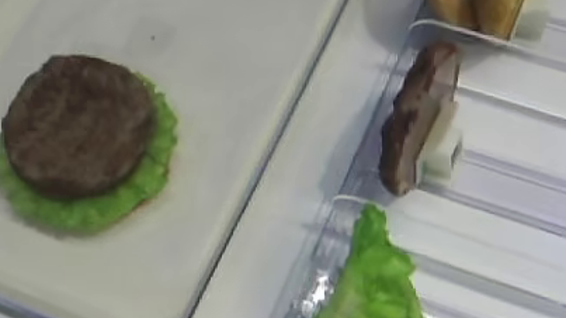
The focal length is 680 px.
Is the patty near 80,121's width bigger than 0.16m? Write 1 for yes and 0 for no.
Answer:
0
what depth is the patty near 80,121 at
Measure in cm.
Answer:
Around 42cm
